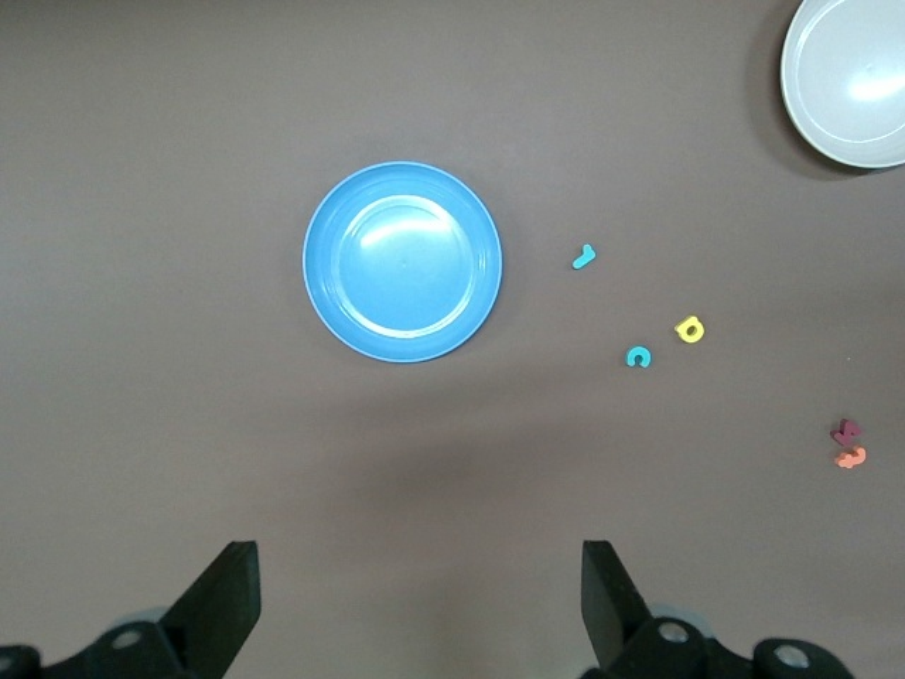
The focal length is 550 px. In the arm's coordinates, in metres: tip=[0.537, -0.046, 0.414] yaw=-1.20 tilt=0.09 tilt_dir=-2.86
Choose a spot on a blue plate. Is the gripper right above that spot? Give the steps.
Blue plate: at (400, 253)
Spot straight below the gripper: (450, 335)
Gap right in the picture ≈ -0.048 m
Gap up in the picture ≈ 0.083 m
Picture right, in the arm's axes = (cos(yaw), sin(yaw)) = (cos(-1.20), sin(-1.20)) = (0.362, -0.932)
Picture up, in the arm's axes = (-sin(yaw), cos(yaw)) = (0.932, 0.362)
Move = gap right × picture right + gap up × picture up = -0.048 × (0.362, -0.932) + 0.083 × (0.932, 0.362) = (0.060, 0.075) m
Target = tip + move = (0.537, -0.046) + (0.060, 0.075) = (0.597, 0.029) m
Distance to move = √(0.060² + 0.075²) = 0.096 m
Lined up (within 0.02 m)? 0.096 ≥ 0.02, so no
